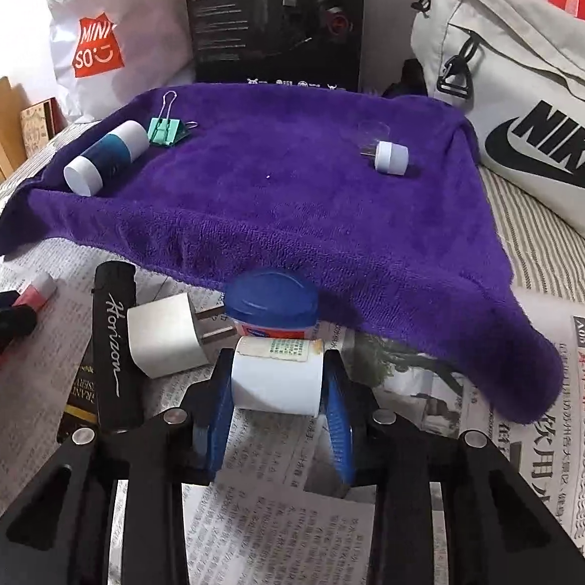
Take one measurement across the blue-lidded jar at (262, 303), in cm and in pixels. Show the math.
Physical size ≈ 3.5 cm
Endpoints: (223, 301), (318, 306)
Size in pixels = √((318 − 223)² + (306 − 301)²) = 95 px
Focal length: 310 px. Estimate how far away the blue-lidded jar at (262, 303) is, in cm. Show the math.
Depth = focal length × physical size / size in pixels = 310 × 3.5 / 95 = 11.4 cm
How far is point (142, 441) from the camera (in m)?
0.065
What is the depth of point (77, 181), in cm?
19.2
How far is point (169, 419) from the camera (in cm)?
7.4
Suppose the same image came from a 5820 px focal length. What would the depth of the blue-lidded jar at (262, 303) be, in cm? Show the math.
Depth = focal length × physical size / size in pixels = 5820 × 3.5 / 95 = 214.4 cm
